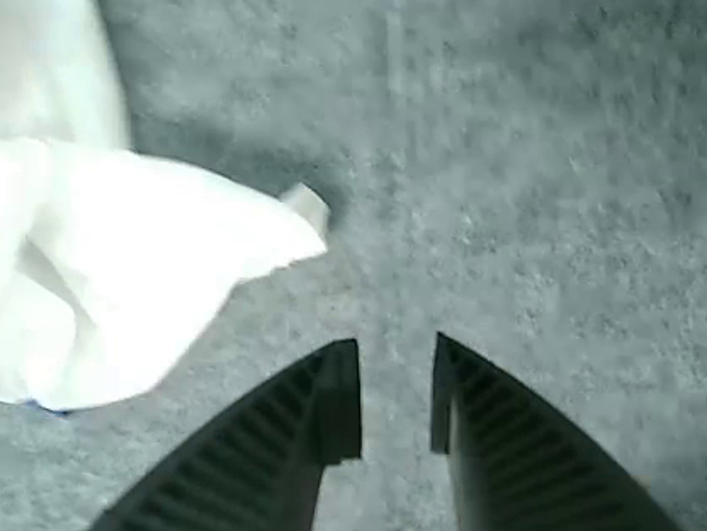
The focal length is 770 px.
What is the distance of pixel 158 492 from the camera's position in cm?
9.7

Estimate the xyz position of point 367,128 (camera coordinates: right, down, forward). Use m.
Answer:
(0.004, -0.042, 0.231)

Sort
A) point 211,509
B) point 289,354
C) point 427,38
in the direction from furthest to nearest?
point 289,354
point 427,38
point 211,509

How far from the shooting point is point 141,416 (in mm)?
269

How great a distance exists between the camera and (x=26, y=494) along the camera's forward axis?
28.5 cm

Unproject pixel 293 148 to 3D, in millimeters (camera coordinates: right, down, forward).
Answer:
(-19, -36, 237)

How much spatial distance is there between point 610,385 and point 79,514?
19.0 centimetres

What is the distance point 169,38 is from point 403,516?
0.560 ft

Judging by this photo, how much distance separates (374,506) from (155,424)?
79 millimetres

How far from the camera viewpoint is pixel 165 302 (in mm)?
238

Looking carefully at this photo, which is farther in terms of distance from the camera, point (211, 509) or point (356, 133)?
point (356, 133)

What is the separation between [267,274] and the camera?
24.9 cm

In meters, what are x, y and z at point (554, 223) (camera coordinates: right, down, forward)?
(0.061, -0.012, 0.227)

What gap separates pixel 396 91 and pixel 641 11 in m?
0.073

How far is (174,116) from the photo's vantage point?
0.796 ft

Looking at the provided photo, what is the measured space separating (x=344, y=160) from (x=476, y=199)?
4.2 centimetres

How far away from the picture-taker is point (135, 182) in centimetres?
22.1

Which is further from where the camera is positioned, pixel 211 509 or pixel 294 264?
pixel 294 264

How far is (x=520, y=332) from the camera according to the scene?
9.30 inches

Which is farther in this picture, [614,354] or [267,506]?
[614,354]

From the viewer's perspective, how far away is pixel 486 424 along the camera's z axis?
109mm

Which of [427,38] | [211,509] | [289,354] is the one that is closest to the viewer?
[211,509]

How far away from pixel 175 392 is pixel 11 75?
0.367 ft
